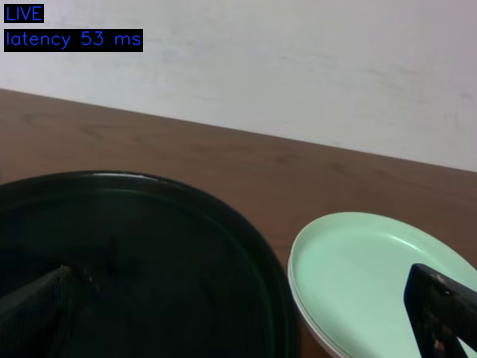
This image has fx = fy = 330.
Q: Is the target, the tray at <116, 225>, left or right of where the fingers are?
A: left
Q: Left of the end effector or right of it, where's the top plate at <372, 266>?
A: right
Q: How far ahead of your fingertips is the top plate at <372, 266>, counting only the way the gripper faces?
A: 19 centimetres
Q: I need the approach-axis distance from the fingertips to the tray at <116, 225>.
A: 23 centimetres
